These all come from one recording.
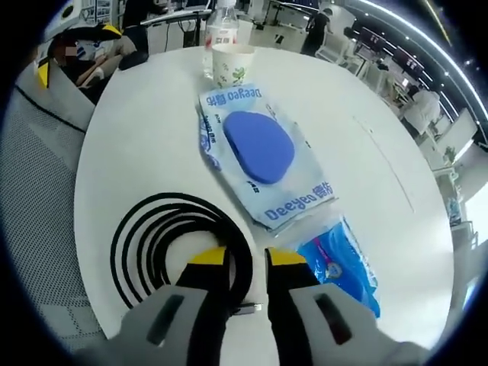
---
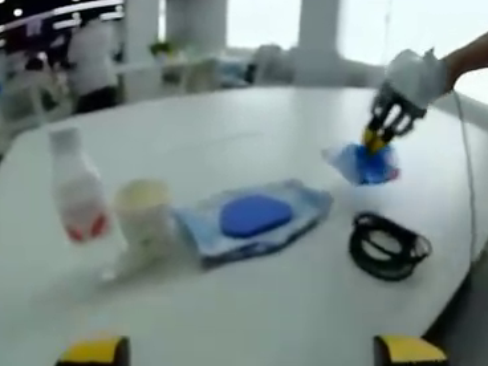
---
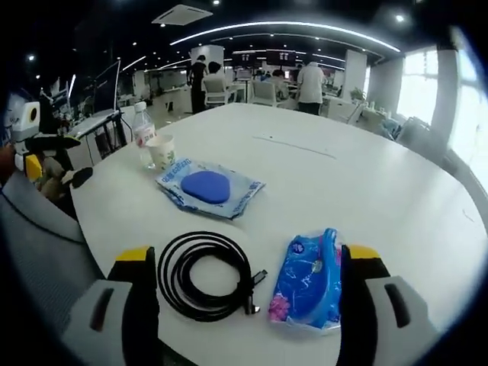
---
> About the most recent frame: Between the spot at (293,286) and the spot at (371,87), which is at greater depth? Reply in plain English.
I'd go with the spot at (371,87).
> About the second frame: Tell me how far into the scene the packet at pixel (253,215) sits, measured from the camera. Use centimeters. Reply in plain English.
The camera is 38.8 cm from the packet at pixel (253,215).
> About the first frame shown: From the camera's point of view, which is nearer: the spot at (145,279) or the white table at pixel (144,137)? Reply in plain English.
Going with the spot at (145,279).
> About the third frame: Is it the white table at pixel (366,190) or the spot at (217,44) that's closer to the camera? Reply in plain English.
Should be the white table at pixel (366,190).
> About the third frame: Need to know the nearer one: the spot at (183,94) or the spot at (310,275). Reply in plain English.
The spot at (310,275) is in front.
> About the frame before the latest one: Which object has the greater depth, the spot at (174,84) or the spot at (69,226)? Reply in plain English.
The spot at (174,84) is farther.
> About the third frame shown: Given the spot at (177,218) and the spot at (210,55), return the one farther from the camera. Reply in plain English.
The farther one is the spot at (210,55).
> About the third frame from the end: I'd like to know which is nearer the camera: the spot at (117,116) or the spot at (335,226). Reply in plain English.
Looks like the spot at (335,226).
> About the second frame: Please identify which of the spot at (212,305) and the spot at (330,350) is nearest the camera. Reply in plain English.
It looks like the spot at (330,350) is nearer.
